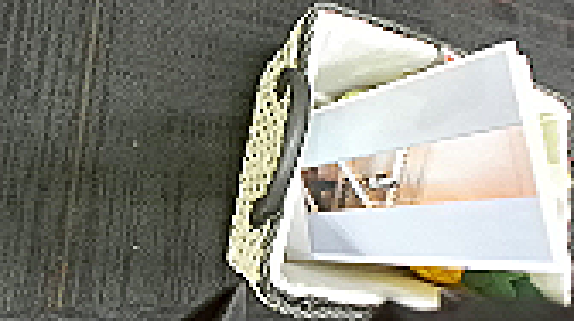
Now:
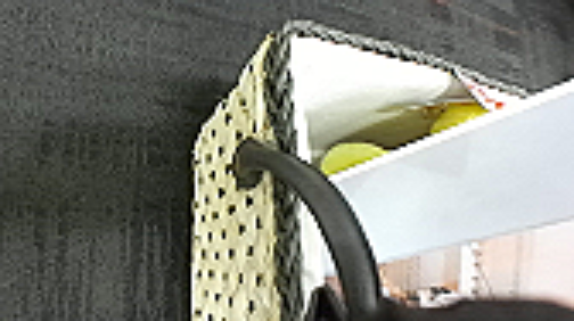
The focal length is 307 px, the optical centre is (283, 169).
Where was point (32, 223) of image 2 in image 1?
[160, 181]
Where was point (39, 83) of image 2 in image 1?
[168, 82]
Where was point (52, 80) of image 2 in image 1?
[176, 79]
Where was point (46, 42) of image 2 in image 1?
[171, 51]
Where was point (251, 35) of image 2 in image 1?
hidden
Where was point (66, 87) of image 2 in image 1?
[184, 85]
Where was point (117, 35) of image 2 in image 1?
[220, 44]
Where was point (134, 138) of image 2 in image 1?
[229, 123]
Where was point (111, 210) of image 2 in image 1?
[211, 176]
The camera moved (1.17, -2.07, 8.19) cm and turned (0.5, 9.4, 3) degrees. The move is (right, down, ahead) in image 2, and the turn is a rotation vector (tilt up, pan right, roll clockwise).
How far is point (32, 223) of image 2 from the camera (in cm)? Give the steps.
Same point in image 1: (160, 181)
Lens distortion: small
With the camera's turn undone = (160, 181) rotated by (-0.5, -9.4, -3) degrees = (98, 193)
Shift in x = 98 - 32 = 66 px
Pixels from centre = 98 - 283 = -185 px
Depth = (focal length * move right - pixels from centre * move ahead) / shift = (307 * 1.17 - (-185) * 8.19) / 66 = (359.19 - (-1515.15)) / 66 = 1874.34 / 66 = 28.4 cm
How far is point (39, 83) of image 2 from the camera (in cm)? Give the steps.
Same point in image 1: (168, 82)
Lens distortion: small
With the camera's turn undone = (168, 82) rotated by (-0.5, -9.4, -3) degrees = (102, 86)
Shift in x = 102 - 39 = 63 px
Pixels from centre = 102 - 283 = -181 px
Depth = (focal length * move right - pixels from centre * move ahead) / shift = (307 * 1.17 - (-181) * 8.19) / 63 = (359.19 - (-1482.39)) / 63 = 1841.58 / 63 = 29.2 cm
